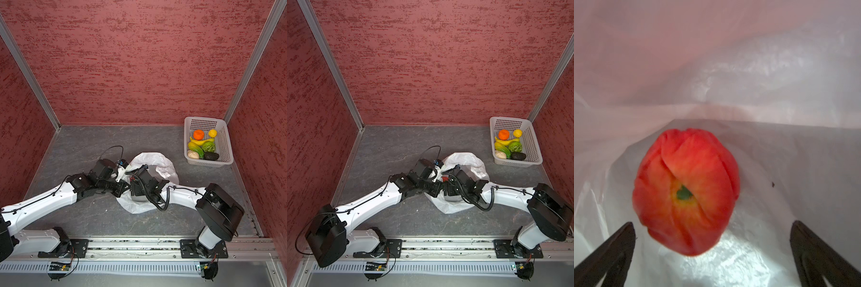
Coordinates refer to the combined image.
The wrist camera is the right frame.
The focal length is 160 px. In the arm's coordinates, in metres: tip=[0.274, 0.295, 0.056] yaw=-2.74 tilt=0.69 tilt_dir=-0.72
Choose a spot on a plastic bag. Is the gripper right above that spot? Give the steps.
Plastic bag: at (831, 174)
Spot straight below the gripper: (711, 232)
Gap right in the picture ~ 0.076 m
Gap up in the picture ~ 0.032 m
Picture right, in the arm's axes = (cos(yaw), sin(yaw)) = (cos(-2.74), sin(-2.74)) = (-0.920, -0.391)
Picture up, in the arm's axes = (-sin(yaw), cos(yaw)) = (0.391, -0.920)
Move = gap right * picture right + gap up * picture up = 0.076 * (-0.920, -0.391) + 0.032 * (0.391, -0.920) = (-0.057, -0.059) m
Target = tip + move = (0.274, 0.295) + (-0.057, -0.059) = (0.217, 0.236) m
Length of the move = sqrt((-0.057)**2 + (-0.059)**2) = 0.082 m
Lined up (within 0.02 m)? 0.082 >= 0.02, so no
